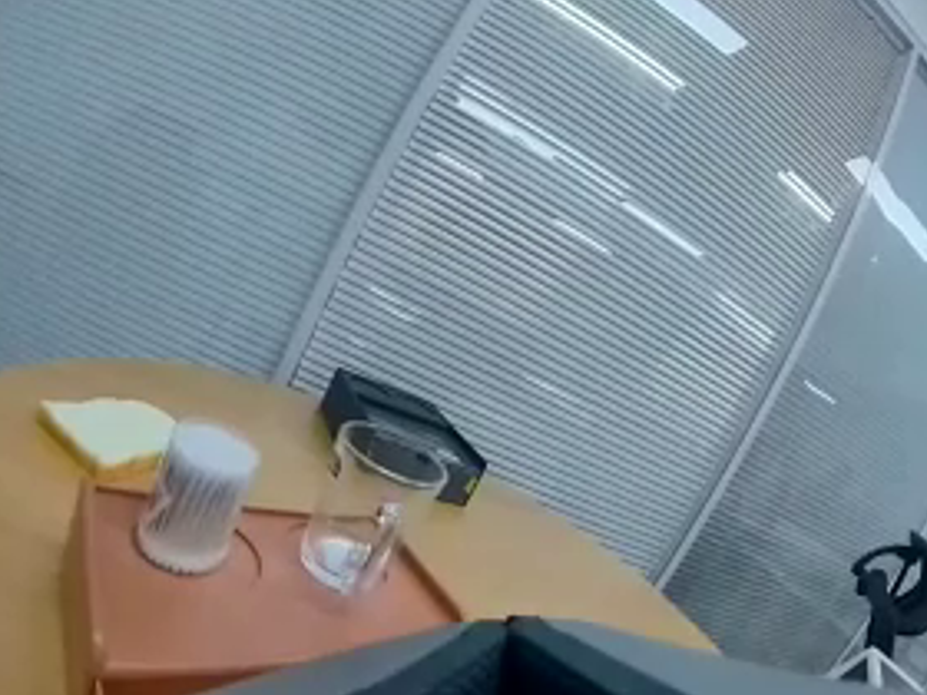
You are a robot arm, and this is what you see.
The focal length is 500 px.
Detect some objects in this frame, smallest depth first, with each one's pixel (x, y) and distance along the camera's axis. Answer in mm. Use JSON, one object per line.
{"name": "white ribbed cup", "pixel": [206, 474], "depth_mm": 243}
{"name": "clear glass mug", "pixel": [382, 471], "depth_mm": 300}
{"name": "yellow sponge", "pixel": [107, 435], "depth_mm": 393}
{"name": "black box", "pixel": [349, 395], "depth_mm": 760}

